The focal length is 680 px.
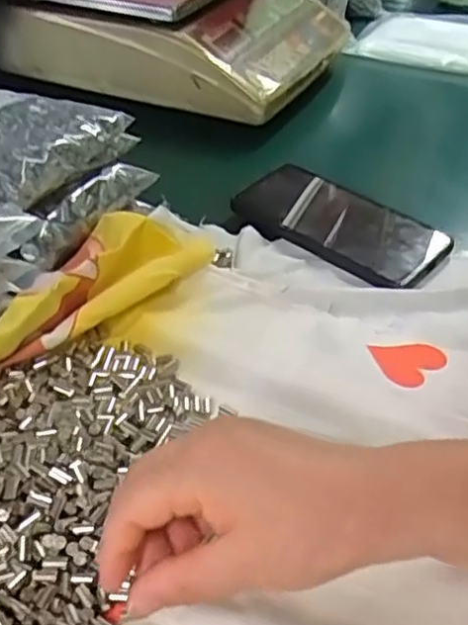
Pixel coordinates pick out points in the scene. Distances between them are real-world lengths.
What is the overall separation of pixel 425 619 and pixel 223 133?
0.519 meters

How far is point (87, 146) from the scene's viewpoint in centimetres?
45.9

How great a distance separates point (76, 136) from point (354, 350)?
22.9 cm

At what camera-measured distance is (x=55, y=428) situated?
1.158ft

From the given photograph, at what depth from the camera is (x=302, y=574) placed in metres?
0.245

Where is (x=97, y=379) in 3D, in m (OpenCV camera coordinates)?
(-0.080, 0.039, 0.394)

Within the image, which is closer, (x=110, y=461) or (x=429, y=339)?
(x=110, y=461)

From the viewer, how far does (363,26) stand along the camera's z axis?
922 millimetres

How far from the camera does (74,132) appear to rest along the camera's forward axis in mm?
453

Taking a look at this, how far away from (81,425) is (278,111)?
411mm

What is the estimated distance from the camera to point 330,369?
0.410 m

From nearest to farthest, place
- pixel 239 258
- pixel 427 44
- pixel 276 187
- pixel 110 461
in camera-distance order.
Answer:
1. pixel 110 461
2. pixel 239 258
3. pixel 276 187
4. pixel 427 44

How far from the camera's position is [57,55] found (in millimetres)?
697

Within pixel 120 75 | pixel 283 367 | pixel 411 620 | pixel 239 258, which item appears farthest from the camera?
pixel 120 75

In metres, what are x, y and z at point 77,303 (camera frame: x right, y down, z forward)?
(-0.100, -0.006, 0.433)

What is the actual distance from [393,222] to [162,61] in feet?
0.929

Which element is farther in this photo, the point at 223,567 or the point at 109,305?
the point at 109,305

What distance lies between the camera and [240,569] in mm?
247

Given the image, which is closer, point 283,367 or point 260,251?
point 283,367

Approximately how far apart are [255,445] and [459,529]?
8.3 centimetres

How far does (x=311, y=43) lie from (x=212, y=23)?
13.5 centimetres

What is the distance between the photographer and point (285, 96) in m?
0.664

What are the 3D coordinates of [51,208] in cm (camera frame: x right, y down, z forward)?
(-12.0, -6.9, 45.0)
